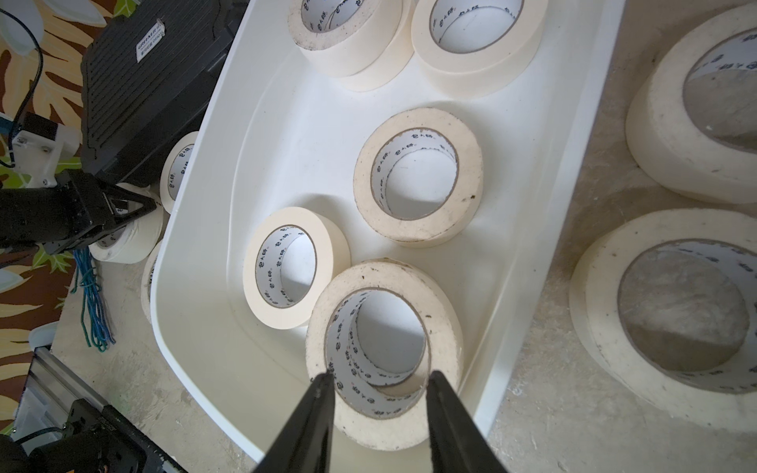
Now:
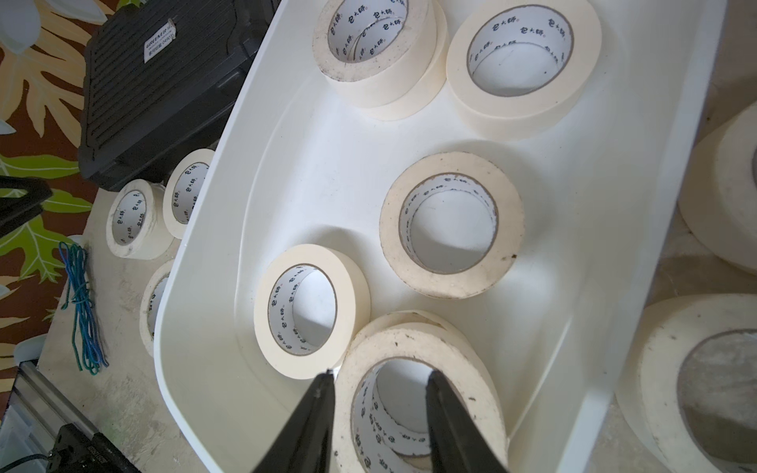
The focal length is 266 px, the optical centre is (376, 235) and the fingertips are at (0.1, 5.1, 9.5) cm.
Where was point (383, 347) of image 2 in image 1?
[351, 281]
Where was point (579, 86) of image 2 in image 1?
[531, 36]
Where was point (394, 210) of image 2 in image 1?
[366, 167]
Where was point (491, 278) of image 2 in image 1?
[453, 218]
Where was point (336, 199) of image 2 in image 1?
[317, 168]
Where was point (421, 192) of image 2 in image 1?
[392, 151]
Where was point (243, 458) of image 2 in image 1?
[243, 409]
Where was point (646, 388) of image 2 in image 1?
[591, 302]
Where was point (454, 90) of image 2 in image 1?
[419, 54]
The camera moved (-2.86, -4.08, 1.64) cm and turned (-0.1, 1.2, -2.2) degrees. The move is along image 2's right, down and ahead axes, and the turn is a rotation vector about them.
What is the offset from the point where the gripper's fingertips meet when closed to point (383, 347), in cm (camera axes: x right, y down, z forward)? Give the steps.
In image 1: (351, 281)
Lens distortion: small
Without the rotation = (351, 281) rotated by (0.1, -1.2, 2.2) degrees = (344, 280)
Shift in y = 280 - 347 = -67 px
Pixels from centre = 280 - 235 = 45 px
Depth = (focal length · move down - pixels from centre · move ahead) / shift = (266 · (-4.08) - 45 · 1.64) / (-67) = (-1085.28 - 73.8) / (-67) = -1159.08 / (-67) = 17.3 cm
Right of the camera ≈ 0.5 cm
Down from the camera ≈ 6.8 cm
Offset = (right, down, depth) - fingertips = (0.5, 6.8, 17.3) - (0.1, 5.1, 9.5) = (0.4, 1.7, 7.8) cm
Would the fingertips close on that exact spot? no
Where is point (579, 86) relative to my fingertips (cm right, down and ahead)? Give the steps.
In image 1: (531, 36)
Lens distortion: small
Without the rotation = (531, 36) rotated by (0.1, -1.2, 2.2) degrees = (531, 44)
Shift in x = 531 - 579 = -48 px
Pixels from centre = 531 - 376 = 155 px
Depth = (focal length · move right - pixels from centre · move ahead) / shift = (266 · (-2.86) - 155 · 1.64) / (-48) = (-760.76 - 254.2) / (-48) = -1014.96 / (-48) = 21.1 cm
Right of the camera ≈ 16.1 cm
Down from the camera ≈ -11.0 cm
Offset = (right, down, depth) - fingertips = (16.1, -11.0, 21.1) - (0.1, 5.1, 9.5) = (16.0, -16.1, 11.6) cm
Would the fingertips close on that exact spot? no
